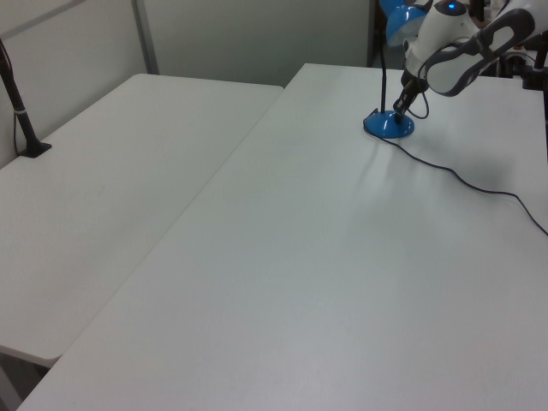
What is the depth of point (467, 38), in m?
1.149
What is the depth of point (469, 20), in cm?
114.3
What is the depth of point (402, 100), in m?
1.344
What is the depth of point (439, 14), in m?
1.138
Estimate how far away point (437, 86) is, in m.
1.136
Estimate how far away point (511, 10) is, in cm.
98.2
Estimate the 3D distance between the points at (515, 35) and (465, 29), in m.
0.169
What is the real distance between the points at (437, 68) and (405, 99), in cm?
23.0
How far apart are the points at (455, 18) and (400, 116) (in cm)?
34.6
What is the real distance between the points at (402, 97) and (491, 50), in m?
0.330
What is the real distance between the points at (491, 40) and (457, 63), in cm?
8.3
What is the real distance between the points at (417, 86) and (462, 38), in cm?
17.6
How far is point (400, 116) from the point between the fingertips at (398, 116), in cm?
1.9
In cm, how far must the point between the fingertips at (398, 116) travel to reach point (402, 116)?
1.9
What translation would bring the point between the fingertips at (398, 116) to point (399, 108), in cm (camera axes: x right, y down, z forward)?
-2.2, -0.5, -10.3
